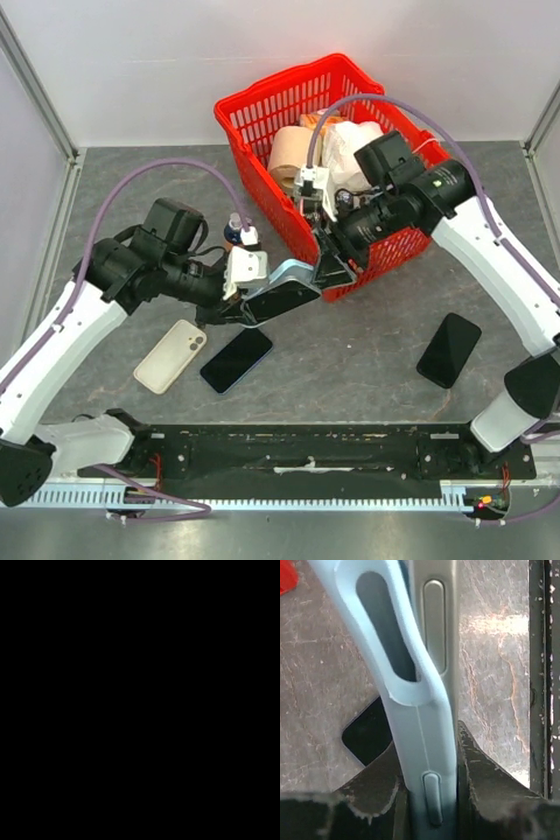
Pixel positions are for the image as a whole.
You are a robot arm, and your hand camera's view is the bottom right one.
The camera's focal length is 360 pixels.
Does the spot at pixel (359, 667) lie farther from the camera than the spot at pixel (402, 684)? Yes
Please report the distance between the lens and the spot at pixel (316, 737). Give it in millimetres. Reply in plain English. It's roughly 383 mm from the lens.
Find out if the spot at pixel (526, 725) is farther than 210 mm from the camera Yes
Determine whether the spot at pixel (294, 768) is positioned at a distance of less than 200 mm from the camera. No
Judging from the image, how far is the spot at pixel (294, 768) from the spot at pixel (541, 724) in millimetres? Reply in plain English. They're about 260 mm apart.
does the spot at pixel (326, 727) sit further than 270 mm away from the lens Yes
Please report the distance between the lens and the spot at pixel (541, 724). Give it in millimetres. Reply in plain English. Close to 379 mm.
